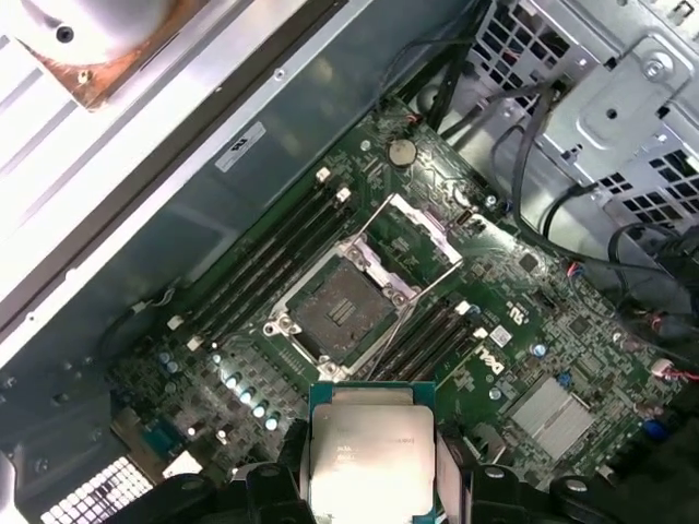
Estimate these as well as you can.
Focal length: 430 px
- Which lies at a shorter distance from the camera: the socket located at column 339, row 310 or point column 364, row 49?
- point column 364, row 49
